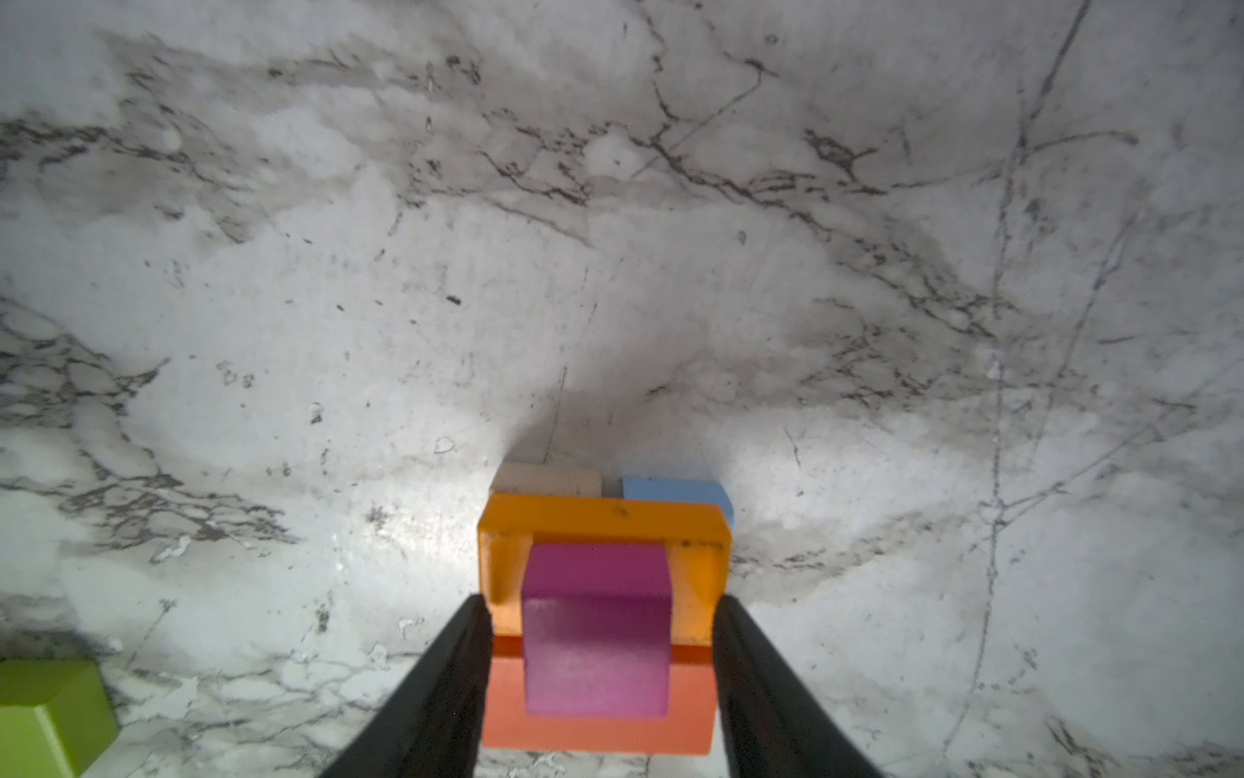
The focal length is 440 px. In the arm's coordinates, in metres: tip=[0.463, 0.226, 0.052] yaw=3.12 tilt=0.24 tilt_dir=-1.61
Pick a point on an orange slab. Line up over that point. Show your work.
Orange slab: at (520, 520)
Spot straight below the gripper: (599, 623)
Gap right in the picture ~ -0.017 m
Gap up in the picture ~ 0.018 m
Picture right, in the arm's axes = (cos(yaw), sin(yaw)) = (cos(3.12), sin(3.12)) = (-1.000, 0.022)
Picture up, in the arm's axes = (-sin(yaw), cos(yaw)) = (-0.022, -1.000)
Move = gap right * picture right + gap up * picture up = -0.017 * (-1.000, 0.022) + 0.018 * (-0.022, -1.000) = (0.017, -0.018) m
Target = tip + move = (0.463, 0.226) + (0.017, -0.018) = (0.480, 0.208) m
Distance to move = sqrt(0.017**2 + (-0.018)**2) = 0.025 m
Lined up already (within 0.02 m)? 0.025 >= 0.02, so no
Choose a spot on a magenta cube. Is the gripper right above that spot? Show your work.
Magenta cube: at (598, 601)
Spot straight below the gripper: (599, 623)
Gap right in the picture ~ 0.000 m
Gap up in the picture ~ 0.013 m
Picture right, in the arm's axes = (cos(yaw), sin(yaw)) = (cos(3.12), sin(3.12)) = (-1.000, 0.022)
Picture up, in the arm's axes = (-sin(yaw), cos(yaw)) = (-0.022, -1.000)
Move = gap right * picture right + gap up * picture up = 0.000 * (-1.000, 0.022) + 0.013 * (-0.022, -1.000) = (0.000, -0.013) m
Target = tip + move = (0.463, 0.226) + (0.000, -0.013) = (0.463, 0.213) m
Distance to move = sqrt(0.000**2 + (-0.013)**2) = 0.013 m
Lined up (within 0.02 m)? 0.013 < 0.02, so yes
